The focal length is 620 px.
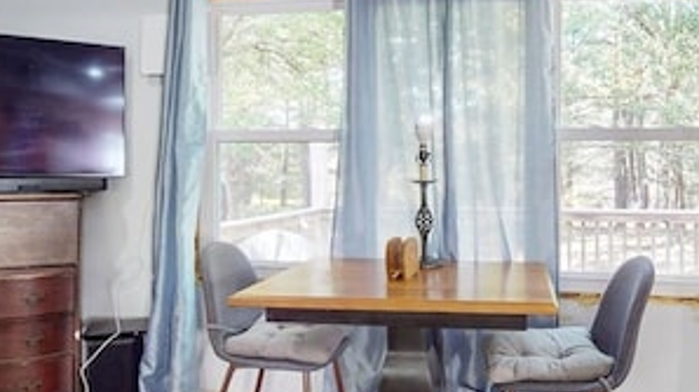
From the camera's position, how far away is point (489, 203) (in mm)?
2579

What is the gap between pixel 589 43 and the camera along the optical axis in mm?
2543

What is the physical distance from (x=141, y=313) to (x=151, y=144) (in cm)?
81

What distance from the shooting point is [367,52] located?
106 inches

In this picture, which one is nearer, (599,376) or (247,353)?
(599,376)

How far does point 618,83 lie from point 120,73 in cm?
224

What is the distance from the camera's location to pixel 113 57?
2.96 metres

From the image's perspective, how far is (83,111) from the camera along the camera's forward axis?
2918 mm

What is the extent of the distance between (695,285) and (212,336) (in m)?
1.95

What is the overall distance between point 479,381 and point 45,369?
1793mm

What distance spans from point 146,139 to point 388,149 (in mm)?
1197

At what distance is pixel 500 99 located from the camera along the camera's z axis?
2536 millimetres

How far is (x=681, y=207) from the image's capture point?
2.49 meters

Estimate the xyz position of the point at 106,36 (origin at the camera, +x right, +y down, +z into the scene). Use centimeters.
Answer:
(-115, -78, 313)

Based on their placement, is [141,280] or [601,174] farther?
[141,280]

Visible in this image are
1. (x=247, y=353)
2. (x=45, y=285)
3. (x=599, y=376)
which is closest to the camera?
(x=599, y=376)

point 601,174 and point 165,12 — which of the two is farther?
point 165,12

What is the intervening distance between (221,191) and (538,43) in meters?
1.63

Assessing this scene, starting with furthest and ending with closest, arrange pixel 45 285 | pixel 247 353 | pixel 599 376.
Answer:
pixel 45 285 > pixel 247 353 > pixel 599 376

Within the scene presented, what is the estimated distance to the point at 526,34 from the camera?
247 cm

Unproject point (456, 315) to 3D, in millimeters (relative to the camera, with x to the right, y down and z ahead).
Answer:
(321, 348, 1809)

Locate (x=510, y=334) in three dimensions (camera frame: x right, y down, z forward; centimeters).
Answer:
(61, 51, 228)

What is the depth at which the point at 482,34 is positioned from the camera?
254 centimetres
